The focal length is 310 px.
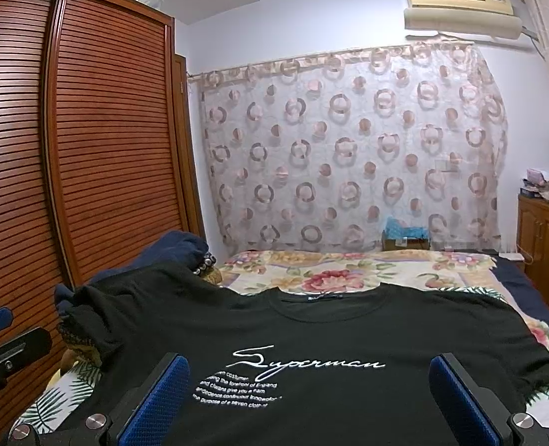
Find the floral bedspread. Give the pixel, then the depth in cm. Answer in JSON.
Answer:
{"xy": [351, 269], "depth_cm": 141.1}

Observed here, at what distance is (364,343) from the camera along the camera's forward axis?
361 millimetres

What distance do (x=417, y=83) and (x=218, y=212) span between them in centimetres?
191.0

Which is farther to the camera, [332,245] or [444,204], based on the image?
[332,245]

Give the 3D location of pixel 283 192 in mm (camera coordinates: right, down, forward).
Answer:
(66, -242, 2460)

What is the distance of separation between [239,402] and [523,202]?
2.31m

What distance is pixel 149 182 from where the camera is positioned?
4.598ft

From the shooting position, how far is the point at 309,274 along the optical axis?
55.44 inches

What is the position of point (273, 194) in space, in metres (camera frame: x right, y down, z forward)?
(-0.012, -0.226, 2.495)

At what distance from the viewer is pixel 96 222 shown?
1091 millimetres

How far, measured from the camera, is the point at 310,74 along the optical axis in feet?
7.26

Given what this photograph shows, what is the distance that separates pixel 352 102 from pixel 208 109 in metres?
1.21

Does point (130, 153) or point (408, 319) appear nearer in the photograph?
point (408, 319)

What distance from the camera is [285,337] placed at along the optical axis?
0.41 m

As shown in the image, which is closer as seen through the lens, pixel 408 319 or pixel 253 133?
pixel 408 319

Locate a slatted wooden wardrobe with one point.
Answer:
(13, 154)

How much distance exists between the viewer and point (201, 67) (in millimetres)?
2536

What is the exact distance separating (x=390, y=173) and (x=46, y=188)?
81.21 inches

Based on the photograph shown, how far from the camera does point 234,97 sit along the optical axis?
2458mm
